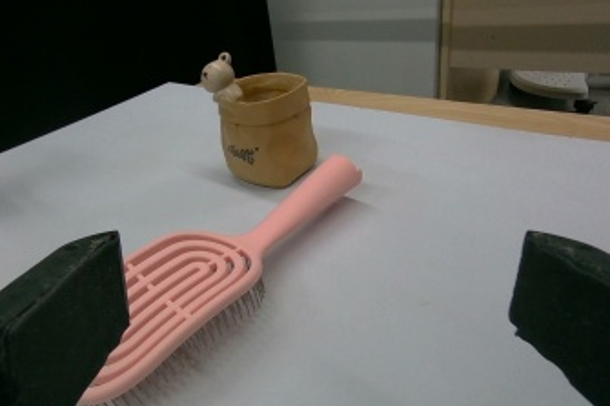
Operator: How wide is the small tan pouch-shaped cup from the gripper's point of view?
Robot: 7.4 centimeters
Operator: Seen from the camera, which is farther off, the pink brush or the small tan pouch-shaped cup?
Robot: the small tan pouch-shaped cup
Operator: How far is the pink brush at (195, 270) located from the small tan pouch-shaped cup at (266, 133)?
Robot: 13.4 centimeters
